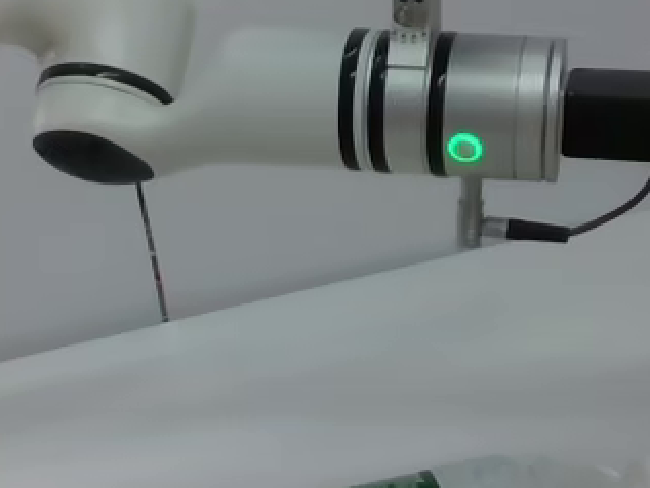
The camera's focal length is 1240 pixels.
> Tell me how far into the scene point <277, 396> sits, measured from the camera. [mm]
702 mm
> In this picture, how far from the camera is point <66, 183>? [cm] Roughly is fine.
83 cm
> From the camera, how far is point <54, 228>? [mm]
838 mm
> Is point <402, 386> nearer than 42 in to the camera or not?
yep
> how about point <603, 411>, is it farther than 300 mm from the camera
yep
